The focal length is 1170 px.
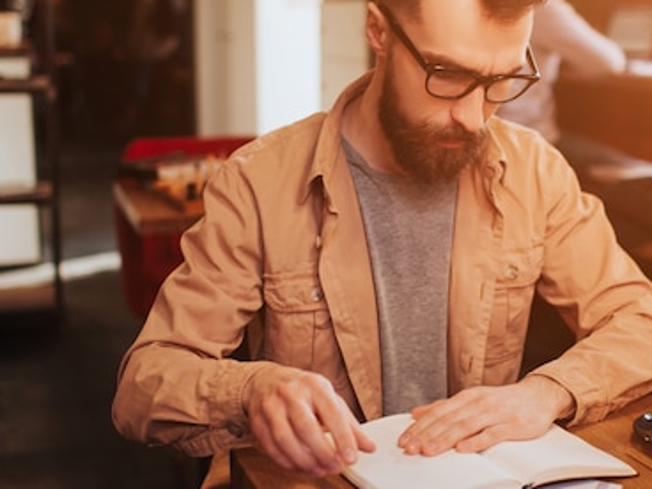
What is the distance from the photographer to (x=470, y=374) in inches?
69.7

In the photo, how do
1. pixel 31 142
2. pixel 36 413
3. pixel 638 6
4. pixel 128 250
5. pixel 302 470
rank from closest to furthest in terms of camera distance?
pixel 302 470
pixel 128 250
pixel 36 413
pixel 638 6
pixel 31 142

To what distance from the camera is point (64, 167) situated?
9860mm

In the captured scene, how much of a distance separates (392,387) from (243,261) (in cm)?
29

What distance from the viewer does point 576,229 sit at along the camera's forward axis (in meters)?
1.80

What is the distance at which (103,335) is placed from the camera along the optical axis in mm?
5079

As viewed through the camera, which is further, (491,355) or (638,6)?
(638,6)

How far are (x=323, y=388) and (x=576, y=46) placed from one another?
10.4 feet

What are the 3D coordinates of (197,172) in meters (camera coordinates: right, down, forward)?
(-0.35, -0.20, 3.20)

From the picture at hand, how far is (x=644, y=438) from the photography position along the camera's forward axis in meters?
1.42

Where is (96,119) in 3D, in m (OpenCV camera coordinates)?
(-2.57, -1.40, 13.22)

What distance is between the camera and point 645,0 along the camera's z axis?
5.21 meters

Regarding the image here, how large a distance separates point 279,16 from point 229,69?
1.09 meters

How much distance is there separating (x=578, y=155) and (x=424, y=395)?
278 cm

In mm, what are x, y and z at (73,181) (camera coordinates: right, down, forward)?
(-1948, -488, 9132)

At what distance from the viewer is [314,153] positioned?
68.6 inches

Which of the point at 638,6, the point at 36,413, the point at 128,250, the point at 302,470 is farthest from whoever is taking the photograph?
the point at 638,6

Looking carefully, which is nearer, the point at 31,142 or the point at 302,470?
the point at 302,470

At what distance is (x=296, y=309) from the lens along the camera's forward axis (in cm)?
172

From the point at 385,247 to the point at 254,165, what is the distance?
0.23 m

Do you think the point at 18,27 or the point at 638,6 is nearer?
the point at 638,6

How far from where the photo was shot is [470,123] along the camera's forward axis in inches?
66.2

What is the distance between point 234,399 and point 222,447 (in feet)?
0.26
